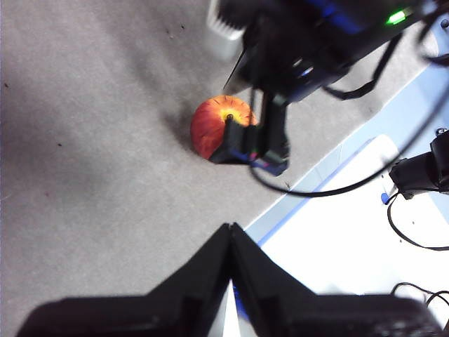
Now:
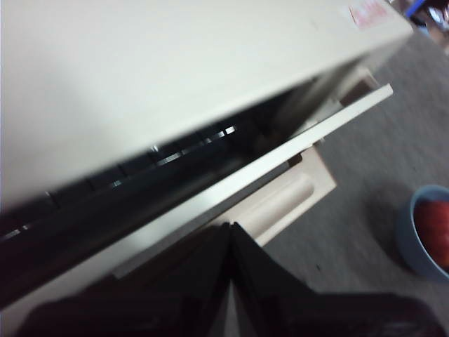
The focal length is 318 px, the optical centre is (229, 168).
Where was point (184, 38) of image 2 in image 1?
out of view
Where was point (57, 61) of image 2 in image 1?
out of view
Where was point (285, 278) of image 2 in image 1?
on the gripper
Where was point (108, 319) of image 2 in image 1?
on the gripper
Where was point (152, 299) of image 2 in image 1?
on the gripper
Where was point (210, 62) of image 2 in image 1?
out of view
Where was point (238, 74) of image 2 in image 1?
out of view
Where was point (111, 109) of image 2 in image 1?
out of view
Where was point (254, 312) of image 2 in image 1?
on the gripper
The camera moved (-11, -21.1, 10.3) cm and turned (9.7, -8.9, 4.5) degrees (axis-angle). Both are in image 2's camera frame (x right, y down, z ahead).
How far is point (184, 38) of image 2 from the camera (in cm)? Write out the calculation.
In image 1: out of view, so can't triangulate
Depth ≈ 13.8 cm
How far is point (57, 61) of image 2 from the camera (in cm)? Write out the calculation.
In image 1: out of view, so can't triangulate
Depth ≈ 11.4 cm
